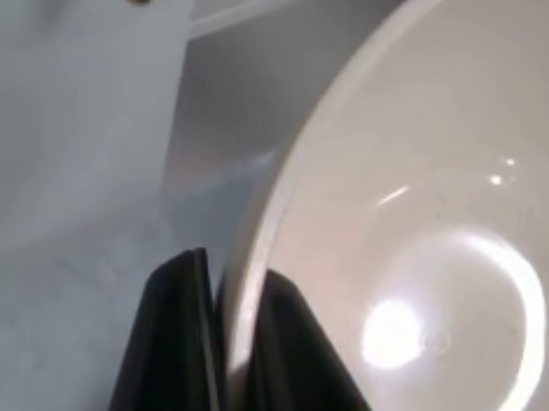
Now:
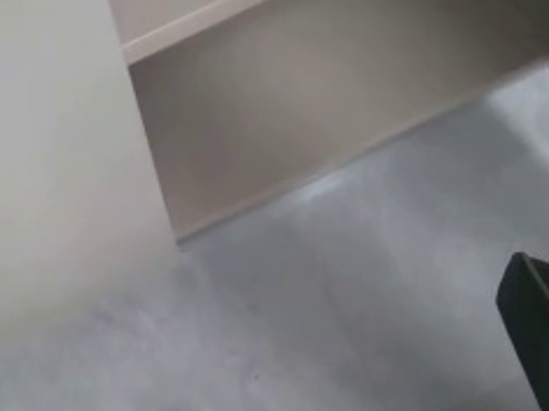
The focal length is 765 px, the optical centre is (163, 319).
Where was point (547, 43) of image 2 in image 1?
hidden
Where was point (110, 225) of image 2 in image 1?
[107, 187]
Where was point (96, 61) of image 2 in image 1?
[158, 50]
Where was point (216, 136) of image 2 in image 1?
[206, 103]
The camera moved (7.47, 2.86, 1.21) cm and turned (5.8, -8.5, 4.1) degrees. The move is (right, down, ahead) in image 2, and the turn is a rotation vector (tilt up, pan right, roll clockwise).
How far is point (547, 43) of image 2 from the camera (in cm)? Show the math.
In image 1: hidden, so can't triangulate
Estimated depth ~ 61.6 cm
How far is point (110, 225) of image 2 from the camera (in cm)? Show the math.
In image 1: (107, 187)
Lens distortion: small
With the camera's turn undone = (107, 187) rotated by (-5.8, 8.5, -4.1) degrees = (214, 266)
Parallax in x = 214 - 110 = 104 px
Pixels from centre = 214 - 163 = 51 px
Depth = (focal length * move right - pixels from centre * move ahead) / parallax = (765 * 7.47 - 51 * 1.21) / 104 = (5714.55 - 61.71) / 104 = 5652.84 / 104 = 54.4 cm
